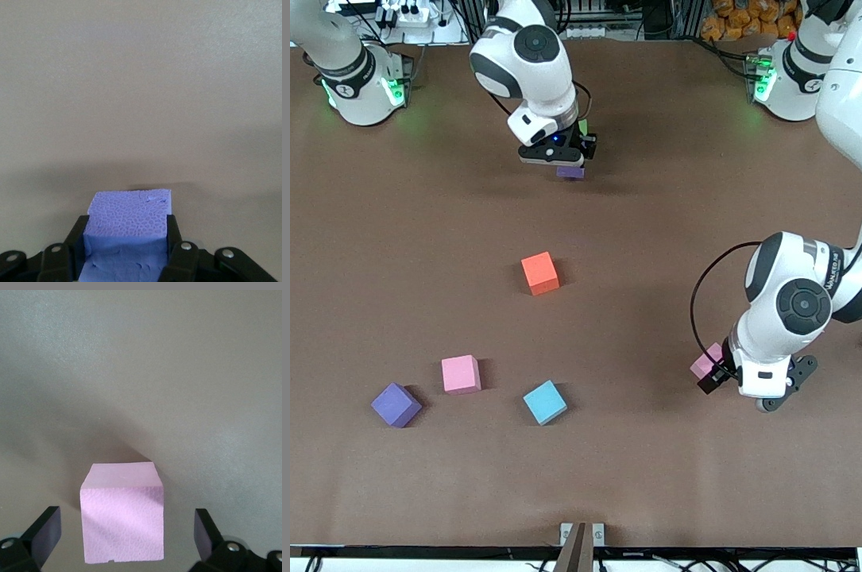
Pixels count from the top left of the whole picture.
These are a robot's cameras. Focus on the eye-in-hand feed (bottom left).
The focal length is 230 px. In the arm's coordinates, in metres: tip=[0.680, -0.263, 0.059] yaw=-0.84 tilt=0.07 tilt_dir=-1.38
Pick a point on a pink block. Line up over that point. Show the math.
Pink block: pixel (123, 522)
Going straight down, the gripper lands at: (128, 519)
Gap right in the image ≈ -0.002 m
Gap up in the image ≈ 0.001 m
Image right, in the arm's axes = (cos(yaw), sin(yaw)) = (cos(-0.84), sin(-0.84)) = (0.667, -0.745)
Image up, in the arm's axes = (-sin(yaw), cos(yaw)) = (0.745, 0.667)
Move = gap right * image right + gap up * image up = -0.002 * (0.667, -0.745) + 0.001 * (0.745, 0.667) = (-0.001, 0.002) m
Goal = tip + move = (0.680, -0.263) + (-0.001, 0.002) = (0.679, -0.261) m
Length of the move = sqrt((-0.001)^2 + 0.002^2) = 0.002 m
Lined up to begin with (within 0.02 m)? 0.002 < 0.02, so yes
